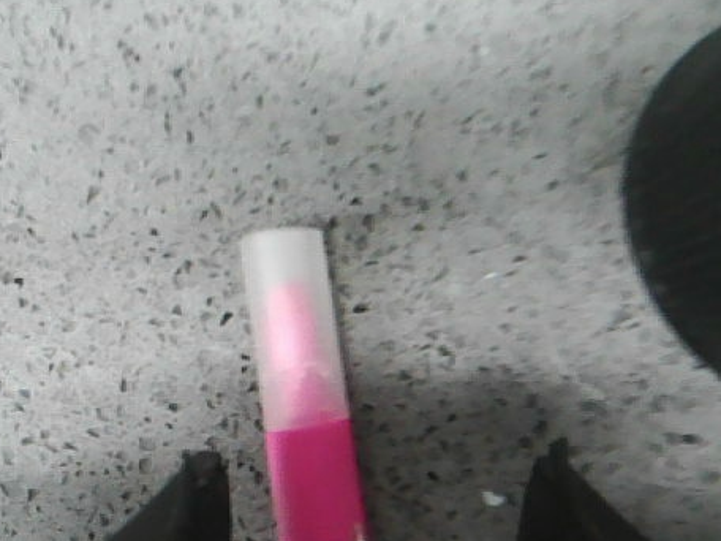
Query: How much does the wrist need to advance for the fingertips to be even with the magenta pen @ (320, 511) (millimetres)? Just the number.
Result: 11
